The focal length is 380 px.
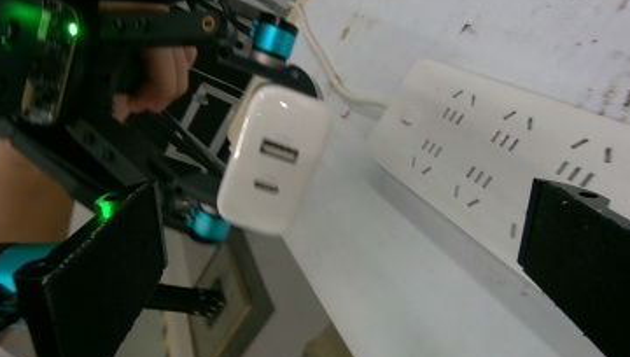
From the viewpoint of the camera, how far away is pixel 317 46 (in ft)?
1.55

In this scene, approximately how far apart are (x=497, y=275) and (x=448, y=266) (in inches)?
1.28

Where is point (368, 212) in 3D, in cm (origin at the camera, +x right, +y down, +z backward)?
(4.5, 2.9, -32.6)

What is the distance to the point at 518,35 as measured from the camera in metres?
0.27

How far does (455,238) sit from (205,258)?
6.763 ft

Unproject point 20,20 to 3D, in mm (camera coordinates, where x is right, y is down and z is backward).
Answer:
(-105, -57, -130)

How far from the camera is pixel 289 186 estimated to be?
0.424 ft

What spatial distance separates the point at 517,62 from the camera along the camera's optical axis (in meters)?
0.26

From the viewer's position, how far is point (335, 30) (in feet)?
1.50

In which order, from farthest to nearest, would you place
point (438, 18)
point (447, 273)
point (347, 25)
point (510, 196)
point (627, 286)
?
point (347, 25), point (438, 18), point (447, 273), point (510, 196), point (627, 286)

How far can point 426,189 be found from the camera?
0.832 feet

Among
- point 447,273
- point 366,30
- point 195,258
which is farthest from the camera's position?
point 195,258

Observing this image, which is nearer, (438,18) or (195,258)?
(438,18)

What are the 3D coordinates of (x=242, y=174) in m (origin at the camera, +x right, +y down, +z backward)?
(-0.024, -0.002, -0.126)

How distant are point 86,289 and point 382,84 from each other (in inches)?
13.08

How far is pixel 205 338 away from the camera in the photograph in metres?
1.87

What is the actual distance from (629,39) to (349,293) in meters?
0.25

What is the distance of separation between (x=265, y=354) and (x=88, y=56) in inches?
60.62

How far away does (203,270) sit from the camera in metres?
2.11

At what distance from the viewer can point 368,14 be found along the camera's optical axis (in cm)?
41.3

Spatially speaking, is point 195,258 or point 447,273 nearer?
point 447,273

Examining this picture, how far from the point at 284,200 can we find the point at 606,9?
0.23 meters

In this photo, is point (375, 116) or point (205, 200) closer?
point (205, 200)
